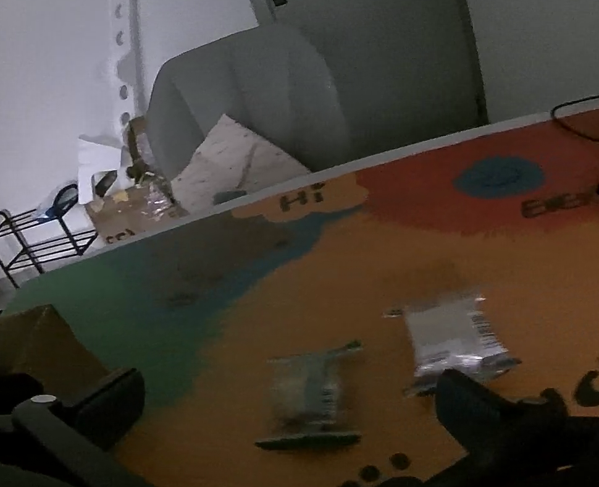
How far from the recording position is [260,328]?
14.14 inches

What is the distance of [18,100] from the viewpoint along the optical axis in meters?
1.797

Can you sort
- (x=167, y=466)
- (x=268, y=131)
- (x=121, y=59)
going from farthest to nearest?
1. (x=121, y=59)
2. (x=268, y=131)
3. (x=167, y=466)

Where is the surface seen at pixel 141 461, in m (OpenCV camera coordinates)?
(-0.106, 0.147, 0.274)

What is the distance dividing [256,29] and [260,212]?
0.721 meters

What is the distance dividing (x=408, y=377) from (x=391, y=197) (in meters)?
0.234

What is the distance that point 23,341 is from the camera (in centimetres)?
29.4

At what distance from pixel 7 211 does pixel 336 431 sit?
2423mm

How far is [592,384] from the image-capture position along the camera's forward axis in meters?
0.221

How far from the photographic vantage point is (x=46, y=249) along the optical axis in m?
2.213

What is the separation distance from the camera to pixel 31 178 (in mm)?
1997

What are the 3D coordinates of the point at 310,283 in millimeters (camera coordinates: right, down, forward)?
(10, 34, 387)

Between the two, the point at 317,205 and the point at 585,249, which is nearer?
the point at 585,249

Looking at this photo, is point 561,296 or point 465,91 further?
point 465,91

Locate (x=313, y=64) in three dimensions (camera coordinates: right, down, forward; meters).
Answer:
(0.033, -0.402, 0.985)

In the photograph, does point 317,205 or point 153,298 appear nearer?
point 153,298

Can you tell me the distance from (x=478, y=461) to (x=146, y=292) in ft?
1.431

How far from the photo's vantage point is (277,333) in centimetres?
34.8

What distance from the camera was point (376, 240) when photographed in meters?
0.413

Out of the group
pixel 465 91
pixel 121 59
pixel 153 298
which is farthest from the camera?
pixel 465 91

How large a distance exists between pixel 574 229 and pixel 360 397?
0.228 m

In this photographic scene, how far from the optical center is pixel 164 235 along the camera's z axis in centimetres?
56.5

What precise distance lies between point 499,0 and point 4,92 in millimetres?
2142
